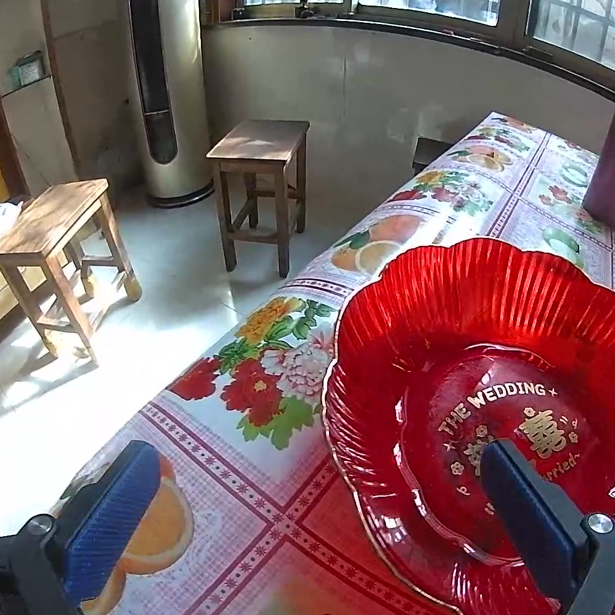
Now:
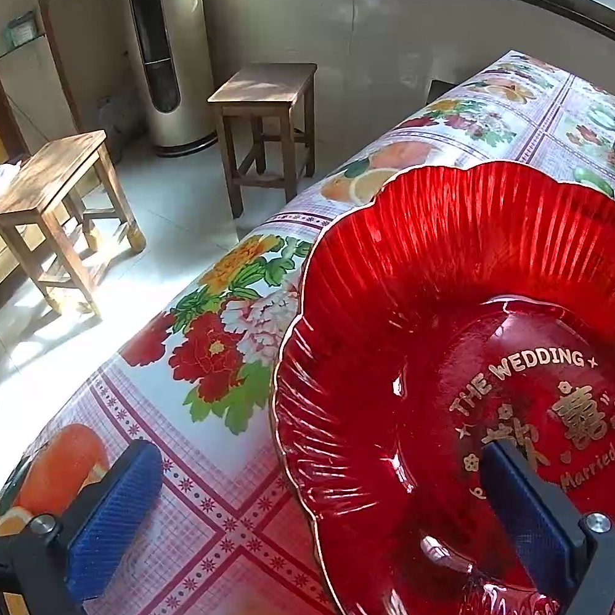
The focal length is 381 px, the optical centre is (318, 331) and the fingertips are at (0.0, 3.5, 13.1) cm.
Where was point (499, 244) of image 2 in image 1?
[475, 306]
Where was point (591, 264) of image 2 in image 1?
[552, 314]
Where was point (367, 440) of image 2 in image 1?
[382, 452]
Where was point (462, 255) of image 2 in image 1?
[446, 314]
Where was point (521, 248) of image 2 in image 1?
[492, 308]
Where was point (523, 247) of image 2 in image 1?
[494, 307]
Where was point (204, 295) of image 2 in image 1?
[243, 345]
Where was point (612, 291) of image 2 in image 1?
[571, 334]
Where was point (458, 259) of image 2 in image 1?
[443, 317]
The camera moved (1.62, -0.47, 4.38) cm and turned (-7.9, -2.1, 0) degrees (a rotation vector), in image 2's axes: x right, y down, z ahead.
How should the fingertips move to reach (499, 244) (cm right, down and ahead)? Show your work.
Same point in image 1: (475, 306)
Lens distortion: too large to triangulate
Estimated depth ≈ 14.1 cm
Right of the camera ≈ 7.4 cm
Down from the camera ≈ -3.6 cm
From the fingertips = (right, down, depth) - fingertips = (7.4, -3.6, 14.1) - (0.0, 3.5, 13.1) = (7.4, -7.1, 1.0) cm
Between the fingers? no
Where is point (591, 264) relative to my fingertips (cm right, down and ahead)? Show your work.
Same point in image 1: (552, 314)
Lens distortion: too large to triangulate
Estimated depth ≈ 13.8 cm
Right of the camera ≈ 12.4 cm
Down from the camera ≈ -3.1 cm
From the fingertips = (right, down, depth) - fingertips = (12.4, -3.1, 13.8) - (0.0, 3.5, 13.1) = (12.4, -6.6, 0.7) cm
Between the fingers? no
